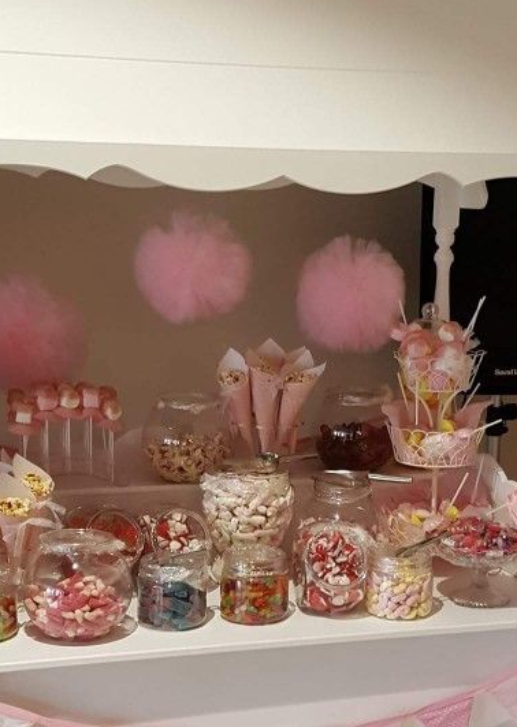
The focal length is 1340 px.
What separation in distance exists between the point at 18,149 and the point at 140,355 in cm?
158

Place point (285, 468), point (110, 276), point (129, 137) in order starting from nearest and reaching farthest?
1. point (129, 137)
2. point (285, 468)
3. point (110, 276)

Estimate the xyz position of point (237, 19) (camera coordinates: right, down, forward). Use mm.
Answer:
(-30, -503, 2025)

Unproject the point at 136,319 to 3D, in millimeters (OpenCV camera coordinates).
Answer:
(-302, -108, 3343)

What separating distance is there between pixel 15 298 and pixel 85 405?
22 cm

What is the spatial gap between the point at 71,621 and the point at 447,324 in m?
0.87

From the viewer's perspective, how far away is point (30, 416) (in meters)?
2.28

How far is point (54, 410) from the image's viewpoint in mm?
2281

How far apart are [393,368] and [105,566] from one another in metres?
1.71

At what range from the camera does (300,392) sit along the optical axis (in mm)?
2371

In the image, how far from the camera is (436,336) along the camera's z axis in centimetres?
232

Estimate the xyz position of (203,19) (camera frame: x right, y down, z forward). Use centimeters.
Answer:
(-8, -50, 201)

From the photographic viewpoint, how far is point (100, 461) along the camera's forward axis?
7.94 ft

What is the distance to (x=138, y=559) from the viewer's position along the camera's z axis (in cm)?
213

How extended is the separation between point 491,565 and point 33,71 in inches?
39.4

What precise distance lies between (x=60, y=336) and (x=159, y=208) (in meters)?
1.03

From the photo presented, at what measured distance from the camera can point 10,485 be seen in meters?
2.03

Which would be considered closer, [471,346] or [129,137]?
[129,137]

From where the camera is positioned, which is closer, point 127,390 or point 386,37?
point 386,37

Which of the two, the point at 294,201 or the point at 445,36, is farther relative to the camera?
the point at 294,201

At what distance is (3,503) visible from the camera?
199cm

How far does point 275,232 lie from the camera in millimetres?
3422

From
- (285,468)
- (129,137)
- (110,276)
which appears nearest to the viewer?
(129,137)
